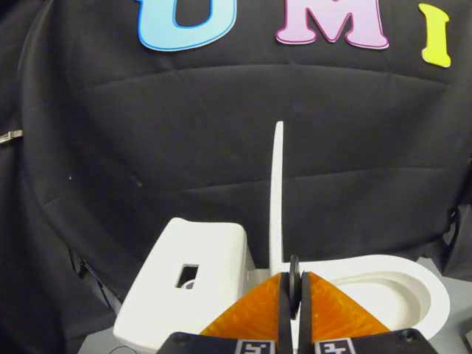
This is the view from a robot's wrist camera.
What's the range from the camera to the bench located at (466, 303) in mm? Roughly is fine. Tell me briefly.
About 636 millimetres from the camera.
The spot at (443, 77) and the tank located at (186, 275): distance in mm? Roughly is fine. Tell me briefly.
Just about 1050 millimetres.
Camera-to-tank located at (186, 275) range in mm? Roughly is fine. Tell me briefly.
Roughly 403 millimetres from the viewpoint.
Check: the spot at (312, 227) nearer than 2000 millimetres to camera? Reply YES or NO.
YES
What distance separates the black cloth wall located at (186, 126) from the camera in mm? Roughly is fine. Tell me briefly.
670 millimetres, roughly.
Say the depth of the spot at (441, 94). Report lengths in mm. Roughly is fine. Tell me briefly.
Looks like 588 millimetres.
